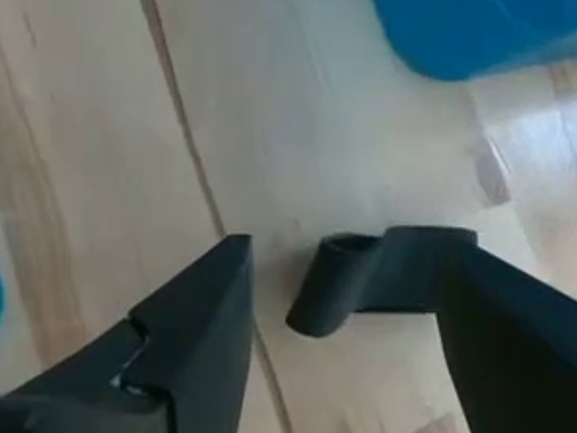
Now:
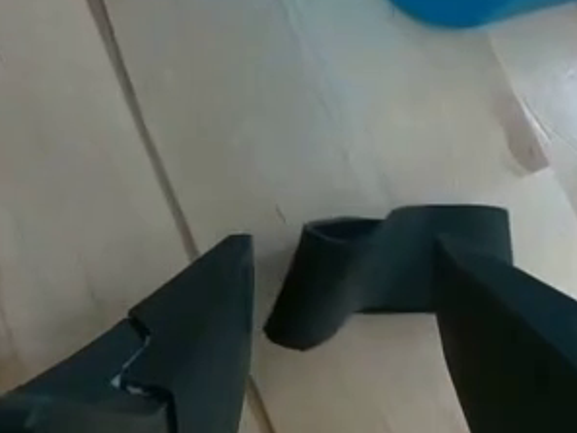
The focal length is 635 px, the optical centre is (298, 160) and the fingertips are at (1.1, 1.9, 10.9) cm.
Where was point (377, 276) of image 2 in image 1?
[373, 282]
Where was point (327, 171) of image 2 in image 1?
[336, 193]
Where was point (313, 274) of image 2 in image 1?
[327, 279]
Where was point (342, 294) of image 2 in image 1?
[347, 295]
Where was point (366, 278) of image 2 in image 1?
[365, 283]
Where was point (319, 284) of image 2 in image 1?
[331, 286]
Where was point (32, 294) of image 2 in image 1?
[97, 277]
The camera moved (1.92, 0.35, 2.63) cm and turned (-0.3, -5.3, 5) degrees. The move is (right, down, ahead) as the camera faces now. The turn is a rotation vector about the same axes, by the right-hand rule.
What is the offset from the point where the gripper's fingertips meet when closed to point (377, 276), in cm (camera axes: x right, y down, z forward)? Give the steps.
Same point in image 1: (373, 282)
Lens distortion: small
Corrected for the turn = (373, 282) rotated by (0.3, 5.3, -5) degrees = (444, 271)
Shift in x = 444 − 377 = 67 px
Pixels from centre = 444 − 298 = 146 px
Depth = (focal length × move right − pixels from centre × move ahead) ÷ shift = (635 × 1.92 − 146 × 2.63) ÷ 67 = (1219.2 − 383.98) ÷ 67 = 835.22 ÷ 67 = 12.5 cm
Right of the camera = (x − centre x) × depth ÷ focal length = (377 − 298) × 12.5 ÷ 635 = 1.6 cm
Down from the camera = (y − centre y) × depth ÷ focal length = (276 − 160) × 12.5 ÷ 635 = 2.3 cm
Offset = (right, down, depth) − fingertips = (1.6, 2.3, 12.5) − (1.1, 1.9, 10.9) = (0.5, 0.4, 1.6) cm
Would the fingertips close on that exact spot? maybe
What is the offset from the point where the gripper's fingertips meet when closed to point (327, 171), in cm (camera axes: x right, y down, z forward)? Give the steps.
Same point in image 1: (336, 193)
Lens distortion: small
Corrected for the turn = (336, 193) rotated by (0.3, 5.3, -5) degrees = (398, 184)
Shift in x = 398 − 327 = 71 px
Pixels from centre = 398 − 298 = 100 px
Depth = (focal length × move right − pixels from centre × move ahead) ÷ shift = (635 × 1.92 − 100 × 2.63) ÷ 71 = (1219.2 − 263) ÷ 71 = 956.2 ÷ 71 = 13.5 cm
Right of the camera = (x − centre x) × depth ÷ focal length = (327 − 298) × 13.5 ÷ 635 = 0.6 cm
Down from the camera = (y − centre y) × depth ÷ focal length = (171 − 160) × 13.5 ÷ 635 = 0.2 cm
Offset = (right, down, depth) − fingertips = (0.6, 0.2, 13.5) − (1.1, 1.9, 10.9) = (-0.5, -1.7, 2.6) cm
Would the fingertips close on that exact spot? no
